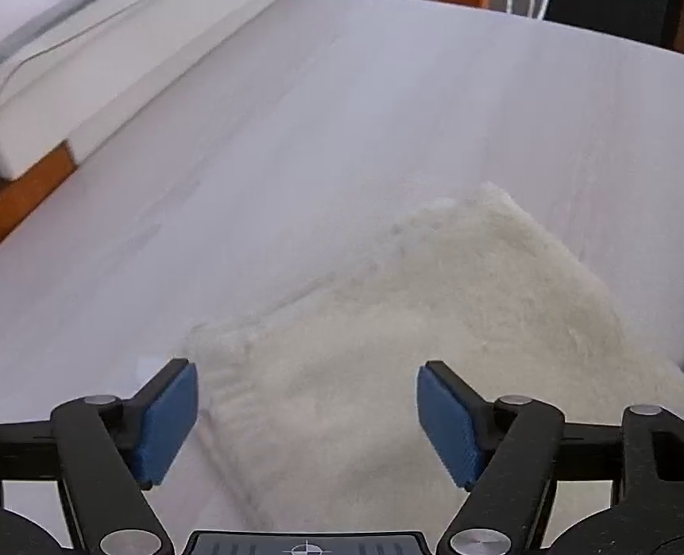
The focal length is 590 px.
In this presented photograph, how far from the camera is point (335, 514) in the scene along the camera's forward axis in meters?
0.177

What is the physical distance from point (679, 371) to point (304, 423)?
0.454ft

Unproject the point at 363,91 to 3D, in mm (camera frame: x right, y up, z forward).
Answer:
(13, 108, 334)

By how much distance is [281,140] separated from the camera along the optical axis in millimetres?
311

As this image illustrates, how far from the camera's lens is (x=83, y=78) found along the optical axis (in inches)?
10.90

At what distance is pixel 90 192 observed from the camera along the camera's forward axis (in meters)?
0.298

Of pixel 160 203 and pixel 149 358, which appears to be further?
pixel 160 203

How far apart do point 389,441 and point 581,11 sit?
108.0 centimetres

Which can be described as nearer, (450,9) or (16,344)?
(16,344)

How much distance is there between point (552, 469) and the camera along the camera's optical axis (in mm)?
86

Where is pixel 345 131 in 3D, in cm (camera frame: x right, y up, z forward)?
(0.3, 7.8, 31.2)

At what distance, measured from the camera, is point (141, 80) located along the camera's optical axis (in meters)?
0.331

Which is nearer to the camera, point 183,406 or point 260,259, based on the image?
point 183,406

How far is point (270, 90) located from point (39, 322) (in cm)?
19.4

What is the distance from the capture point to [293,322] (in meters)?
0.230

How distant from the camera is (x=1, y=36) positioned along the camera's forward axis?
0.769ft

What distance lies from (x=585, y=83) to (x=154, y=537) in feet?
1.129
